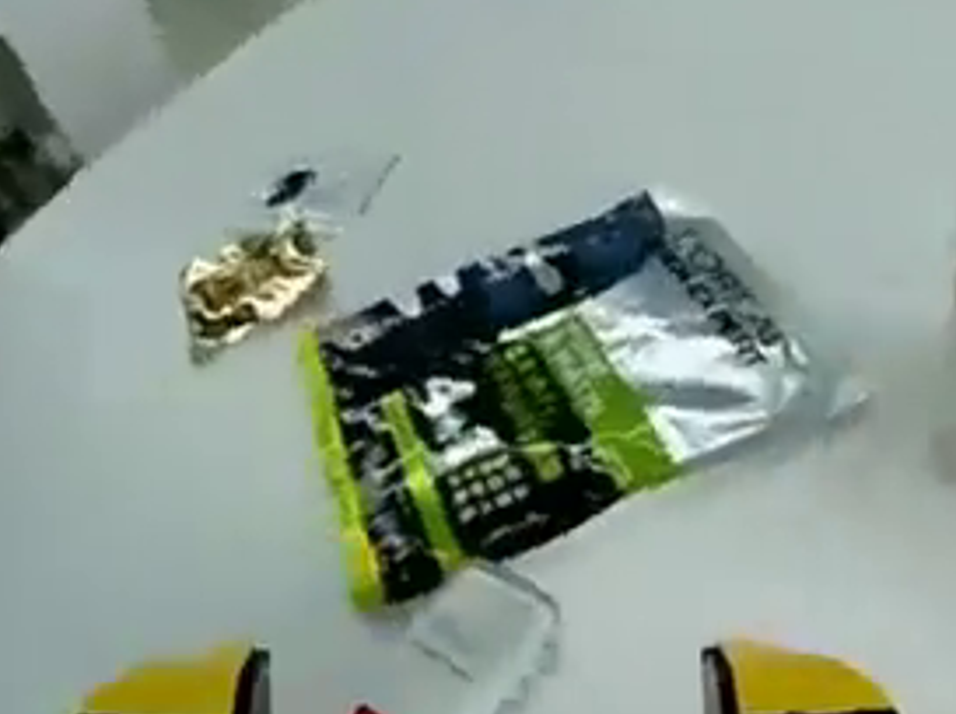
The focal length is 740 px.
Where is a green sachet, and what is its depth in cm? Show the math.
Pixel: (544, 404)
Edge pixels: (328, 481), (755, 295)
Apparent span = √((755 − 328)² + (481 − 295)²) = 466 px
Actual span ≈ 14.7 cm
Distance from the camera = focal length × actual span ÷ apparent span = 740 × 14.7 ÷ 466 = 23.3 cm
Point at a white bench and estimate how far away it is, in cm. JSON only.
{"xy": [61, 383], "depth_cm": 28.2}
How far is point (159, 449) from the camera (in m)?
0.244
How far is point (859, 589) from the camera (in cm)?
16.1
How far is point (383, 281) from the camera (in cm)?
27.6
